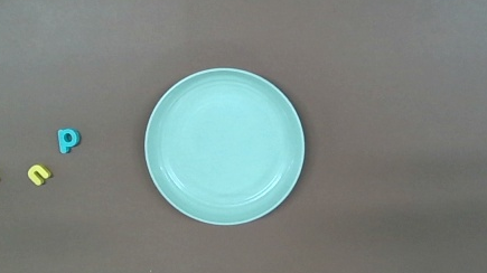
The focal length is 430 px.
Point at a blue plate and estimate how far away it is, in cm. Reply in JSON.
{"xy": [224, 132], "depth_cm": 55.6}
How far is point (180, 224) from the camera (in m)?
0.583
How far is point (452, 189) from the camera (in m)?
0.565
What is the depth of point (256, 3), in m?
0.535
